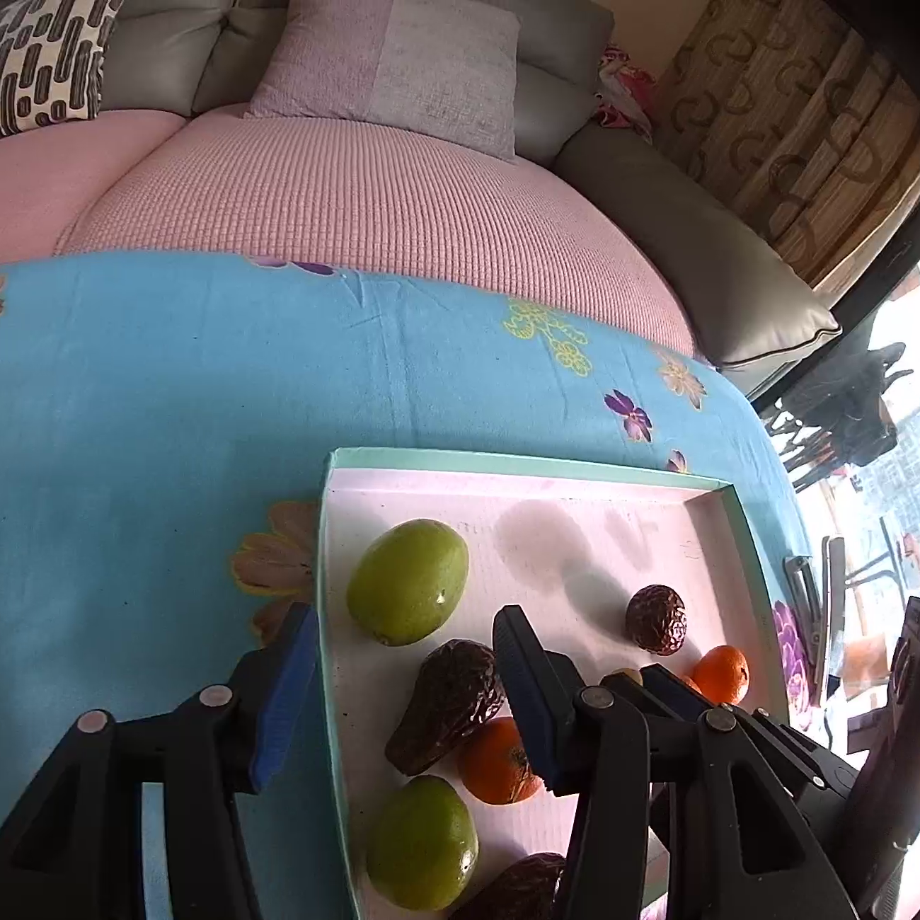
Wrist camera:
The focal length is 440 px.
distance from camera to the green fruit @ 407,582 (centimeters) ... 14
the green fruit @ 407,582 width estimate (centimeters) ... 4
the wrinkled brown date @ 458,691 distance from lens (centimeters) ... 14
